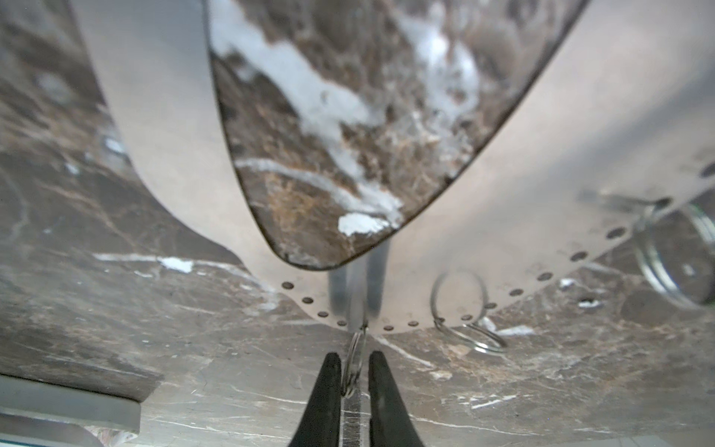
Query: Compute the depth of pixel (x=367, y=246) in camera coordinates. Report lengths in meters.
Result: 0.071 meters
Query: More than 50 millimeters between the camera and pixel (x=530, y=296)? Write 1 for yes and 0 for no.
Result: 1
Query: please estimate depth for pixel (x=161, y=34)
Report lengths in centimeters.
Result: 3.9 centimeters
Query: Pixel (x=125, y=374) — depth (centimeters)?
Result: 14.9 centimeters
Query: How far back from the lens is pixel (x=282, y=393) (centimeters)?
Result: 17.1 centimeters
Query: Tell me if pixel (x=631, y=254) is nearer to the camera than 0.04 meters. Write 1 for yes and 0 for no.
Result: 0
